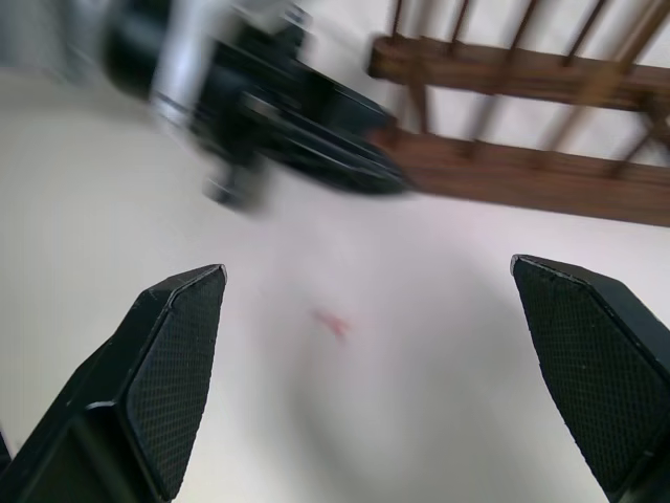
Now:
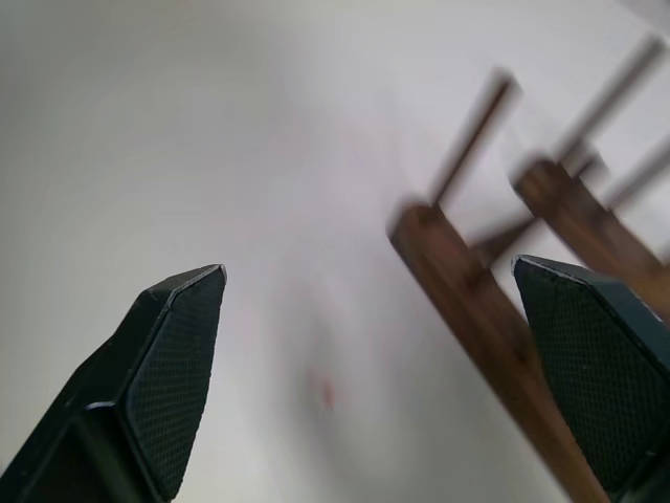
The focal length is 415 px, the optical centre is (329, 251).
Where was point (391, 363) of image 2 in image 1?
[381, 294]
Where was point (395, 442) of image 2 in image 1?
[396, 366]
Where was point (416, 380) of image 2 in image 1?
[408, 307]
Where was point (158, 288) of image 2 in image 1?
on the gripper
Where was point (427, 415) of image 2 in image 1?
[425, 336]
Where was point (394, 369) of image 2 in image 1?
[385, 299]
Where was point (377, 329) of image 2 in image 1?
[362, 266]
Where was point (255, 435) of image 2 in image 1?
[256, 379]
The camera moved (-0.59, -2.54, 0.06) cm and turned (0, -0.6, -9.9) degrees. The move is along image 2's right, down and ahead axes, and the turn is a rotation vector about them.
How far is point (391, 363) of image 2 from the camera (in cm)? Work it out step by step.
In image 1: (381, 294)
Lens distortion: small
Corrected for the turn = (381, 294) rotated by (0, 0.6, 9.9) degrees = (377, 303)
Parallax in y = 303 − 363 = -60 px
Pixels from centre = 303 − 251 = 52 px
Depth = (focal length × move down − pixels from centre × move ahead) / parallax = (415 × (-2.54) − 52 × 0.06) / (-60) = (-1054.1 − 3.12) / (-60) = -1057.22 / (-60) = 17.6 cm
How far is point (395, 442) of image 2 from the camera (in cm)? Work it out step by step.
In image 1: (396, 366)
Lens distortion: small
Corrected for the turn = (396, 366) rotated by (0, 0.6, 9.9) degrees = (380, 376)
Parallax in y = 376 − 442 = -66 px
Pixels from centre = 376 − 251 = 125 px
Depth = (focal length × move down − pixels from centre × move ahead) / parallax = (415 × (-2.54) − 125 × 0.06) / (-66) = (-1054.1 − 7.5) / (-66) = -1061.6 / (-66) = 16.1 cm
